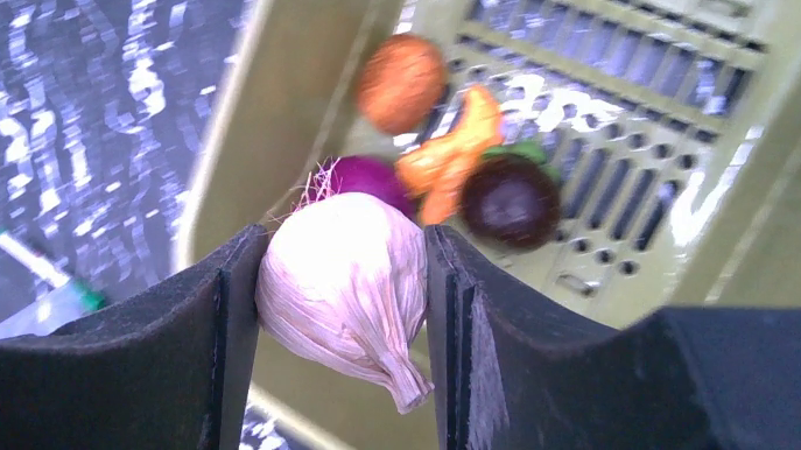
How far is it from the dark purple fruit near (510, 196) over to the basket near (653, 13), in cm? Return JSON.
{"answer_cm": 15.4}

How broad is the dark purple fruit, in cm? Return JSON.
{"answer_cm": 5.9}

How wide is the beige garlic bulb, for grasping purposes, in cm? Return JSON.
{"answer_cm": 4.2}

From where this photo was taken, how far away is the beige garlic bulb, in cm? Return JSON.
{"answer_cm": 11.5}

